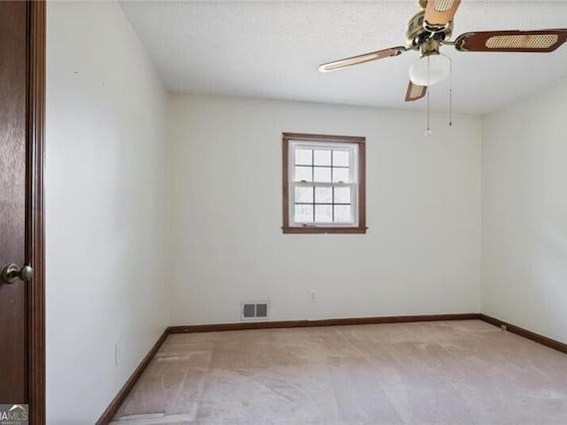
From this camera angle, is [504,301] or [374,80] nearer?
[374,80]

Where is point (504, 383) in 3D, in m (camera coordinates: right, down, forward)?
(1.60, 1.24, 2.07)

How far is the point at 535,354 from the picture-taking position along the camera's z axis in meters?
2.55

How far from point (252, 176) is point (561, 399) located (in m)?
3.01

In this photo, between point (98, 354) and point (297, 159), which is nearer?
point (98, 354)

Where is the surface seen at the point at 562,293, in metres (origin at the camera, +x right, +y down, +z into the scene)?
(2.58, 0.75, 2.65)

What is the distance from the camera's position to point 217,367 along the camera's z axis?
230cm

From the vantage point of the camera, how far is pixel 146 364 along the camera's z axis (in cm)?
230

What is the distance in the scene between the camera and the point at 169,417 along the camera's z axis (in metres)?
1.72

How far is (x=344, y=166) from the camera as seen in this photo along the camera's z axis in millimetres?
3430

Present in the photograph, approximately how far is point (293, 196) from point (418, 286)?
6.02ft

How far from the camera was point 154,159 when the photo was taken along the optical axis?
2.58m

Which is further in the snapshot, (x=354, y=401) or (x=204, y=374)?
(x=204, y=374)

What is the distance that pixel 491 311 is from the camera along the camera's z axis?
3381 millimetres

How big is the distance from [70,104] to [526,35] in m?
2.08

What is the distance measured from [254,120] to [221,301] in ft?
6.59

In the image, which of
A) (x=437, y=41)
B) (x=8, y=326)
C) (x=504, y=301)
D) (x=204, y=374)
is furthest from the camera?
(x=504, y=301)

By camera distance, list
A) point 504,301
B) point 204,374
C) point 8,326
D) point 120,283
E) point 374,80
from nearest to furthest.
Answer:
point 8,326
point 120,283
point 204,374
point 374,80
point 504,301

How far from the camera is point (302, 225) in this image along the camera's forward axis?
3272 mm

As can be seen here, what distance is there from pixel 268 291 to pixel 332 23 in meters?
2.52

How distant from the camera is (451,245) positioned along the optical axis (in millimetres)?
3489

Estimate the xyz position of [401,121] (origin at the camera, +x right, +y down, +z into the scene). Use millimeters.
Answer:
(1415, -1092, 3441)

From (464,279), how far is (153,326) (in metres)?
3.50
